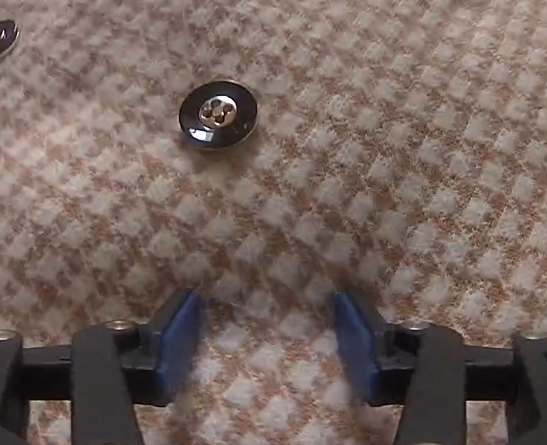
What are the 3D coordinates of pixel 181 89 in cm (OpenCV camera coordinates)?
(-3.6, -5.2, 20.9)

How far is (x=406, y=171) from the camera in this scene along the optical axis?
18.4 cm

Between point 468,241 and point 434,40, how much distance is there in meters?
0.090

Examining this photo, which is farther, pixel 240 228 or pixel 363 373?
pixel 240 228

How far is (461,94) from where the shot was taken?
0.196m

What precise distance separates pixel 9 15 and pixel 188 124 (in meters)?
0.138

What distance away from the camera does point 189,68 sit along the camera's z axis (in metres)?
0.213

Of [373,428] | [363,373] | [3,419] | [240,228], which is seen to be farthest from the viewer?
[240,228]

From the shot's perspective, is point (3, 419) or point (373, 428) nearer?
point (3, 419)

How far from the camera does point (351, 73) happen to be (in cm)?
20.6

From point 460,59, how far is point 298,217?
0.096 m

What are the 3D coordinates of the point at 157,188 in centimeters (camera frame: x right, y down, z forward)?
(-4.0, -1.1, 18.7)

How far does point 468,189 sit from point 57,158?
0.150 m

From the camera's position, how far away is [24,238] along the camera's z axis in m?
0.179

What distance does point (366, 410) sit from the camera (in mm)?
150

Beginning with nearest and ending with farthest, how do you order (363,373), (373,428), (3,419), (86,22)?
(3,419) → (363,373) → (373,428) → (86,22)

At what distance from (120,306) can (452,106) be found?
5.43 inches

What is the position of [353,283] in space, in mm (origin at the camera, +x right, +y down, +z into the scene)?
(25, 19, 168)

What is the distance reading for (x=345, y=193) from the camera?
182 mm

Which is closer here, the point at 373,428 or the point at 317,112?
the point at 373,428

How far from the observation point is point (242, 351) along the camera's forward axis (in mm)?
160

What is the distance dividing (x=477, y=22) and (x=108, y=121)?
16.1 centimetres

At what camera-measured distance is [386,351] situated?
0.099 metres
